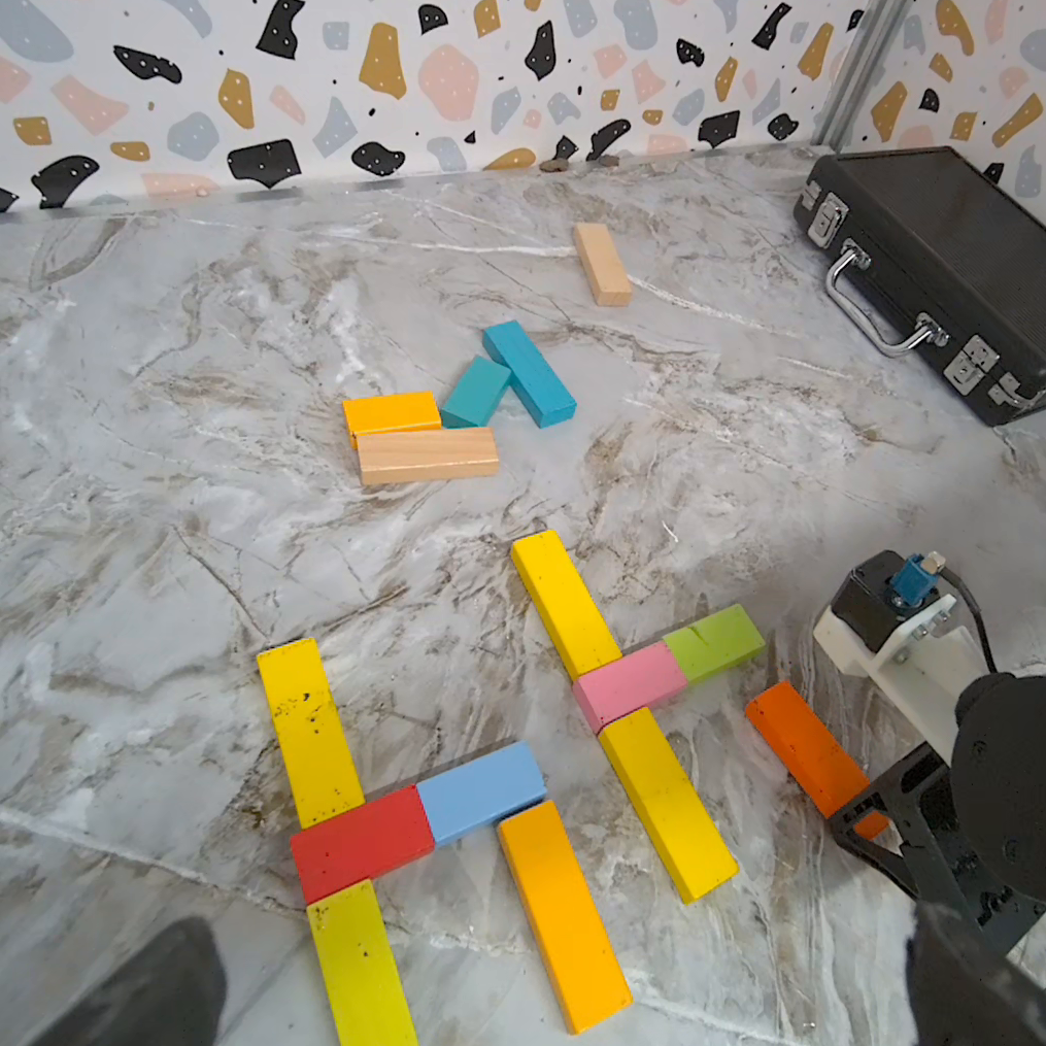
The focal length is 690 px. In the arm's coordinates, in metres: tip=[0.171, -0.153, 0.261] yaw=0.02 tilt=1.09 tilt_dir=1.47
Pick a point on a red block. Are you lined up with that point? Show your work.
Red block: pixel (377, 837)
Where the gripper would land if lowered straight down: (435, 1034)
Offset right in the image ≈ -0.035 m
Offset up in the image ≈ 0.072 m
Image right, in the arm's axes = (cos(yaw), sin(yaw)) = (cos(0.02), sin(0.02)) = (1.000, 0.020)
Image up, in the arm's axes = (-sin(yaw), cos(yaw)) = (-0.020, 1.000)
Move = offset right × image right + offset up × image up = -0.035 × (1.000, 0.020) + 0.072 × (-0.020, 1.000) = (-0.036, 0.071) m
Target = tip + move = (0.171, -0.153) + (-0.036, 0.071) = (0.135, -0.082) m
Distance to move = √((-0.036)² + 0.071²) = 0.080 m
Lined up (within 0.02 m)? 0.080 ≥ 0.02, so no
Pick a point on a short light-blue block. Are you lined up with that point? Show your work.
Short light-blue block: pixel (535, 382)
Where the gripper would land if lowered straight down: (435, 1034)
Offset right in the image ≈ 0.034 m
Offset up in the image ≈ 0.370 m
Image right, in the arm's axes = (cos(yaw), sin(yaw)) = (cos(0.02), sin(0.02)) = (1.000, 0.020)
Image up, in the arm's axes = (-sin(yaw), cos(yaw)) = (-0.020, 1.000)
Move = offset right × image right + offset up × image up = 0.034 × (1.000, 0.020) + 0.370 × (-0.020, 1.000) = (0.027, 0.371) m
Target = tip + move = (0.171, -0.153) + (0.027, 0.371) = (0.198, 0.218) m
Distance to move = √(0.027² + 0.371²) = 0.372 m
Lined up (within 0.02 m)? 0.372 ≥ 0.02, so no
